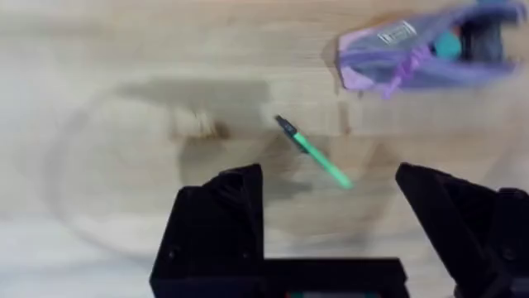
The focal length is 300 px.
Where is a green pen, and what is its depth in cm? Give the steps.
Location: (314, 155)
Endpoints: (274, 117), (349, 187)
Span in the image = sqrt((349 - 274)^2 + (187 - 117)^2) = 103 px
Physical span: about 14.3 cm
Distance from the camera = focal length * physical span / span in the image = 300 * 14.3 / 103 = 41.7 cm
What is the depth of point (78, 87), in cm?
33.3
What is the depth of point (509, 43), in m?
0.467
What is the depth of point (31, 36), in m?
0.319
